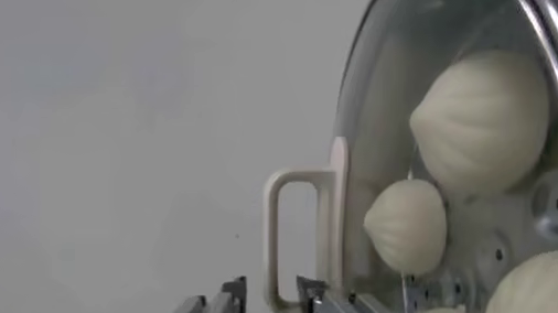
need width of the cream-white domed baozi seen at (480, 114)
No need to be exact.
77mm
